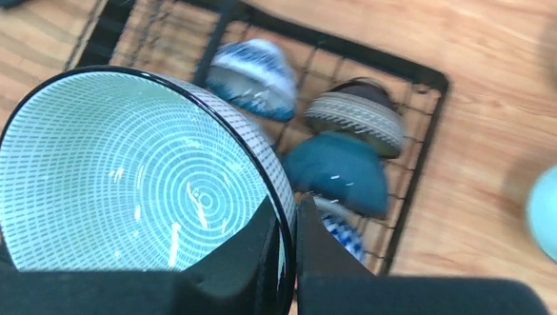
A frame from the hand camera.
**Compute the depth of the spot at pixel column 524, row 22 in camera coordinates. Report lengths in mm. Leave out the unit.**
500

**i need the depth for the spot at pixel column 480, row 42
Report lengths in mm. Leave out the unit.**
503

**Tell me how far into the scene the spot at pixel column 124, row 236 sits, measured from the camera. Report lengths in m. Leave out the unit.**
0.169

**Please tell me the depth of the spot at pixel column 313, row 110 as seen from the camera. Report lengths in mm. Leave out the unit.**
422

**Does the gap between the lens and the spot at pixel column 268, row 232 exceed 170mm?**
no

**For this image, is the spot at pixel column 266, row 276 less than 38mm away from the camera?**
no

